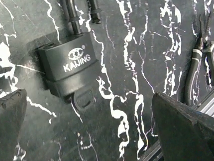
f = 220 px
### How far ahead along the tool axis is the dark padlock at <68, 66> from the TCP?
0.048 metres

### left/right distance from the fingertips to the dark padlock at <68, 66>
0.019 metres to the left

